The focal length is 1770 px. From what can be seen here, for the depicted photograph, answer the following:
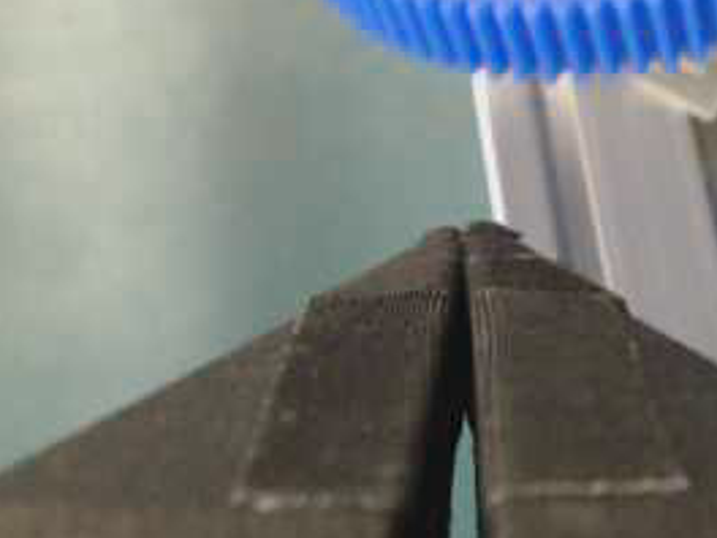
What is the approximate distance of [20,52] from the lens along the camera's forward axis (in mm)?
411

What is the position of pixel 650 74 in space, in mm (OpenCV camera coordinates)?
(58, -38, 346)

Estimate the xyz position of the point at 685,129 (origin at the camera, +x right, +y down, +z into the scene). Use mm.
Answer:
(66, -28, 351)

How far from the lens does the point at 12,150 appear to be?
0.397m

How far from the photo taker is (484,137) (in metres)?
0.365

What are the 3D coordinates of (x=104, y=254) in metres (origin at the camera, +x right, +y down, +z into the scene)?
(-0.054, -0.003, 0.380)

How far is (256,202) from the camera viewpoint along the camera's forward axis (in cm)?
38.0

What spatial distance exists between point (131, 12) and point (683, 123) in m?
0.135

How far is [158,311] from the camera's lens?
37.0 centimetres

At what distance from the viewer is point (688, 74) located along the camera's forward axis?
34.3cm

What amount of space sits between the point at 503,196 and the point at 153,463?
0.267m

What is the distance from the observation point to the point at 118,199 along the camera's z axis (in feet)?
1.266

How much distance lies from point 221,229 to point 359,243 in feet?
0.100

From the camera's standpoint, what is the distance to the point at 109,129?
396 millimetres

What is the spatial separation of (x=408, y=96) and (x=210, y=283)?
0.060 meters

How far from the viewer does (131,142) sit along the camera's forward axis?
15.46 inches
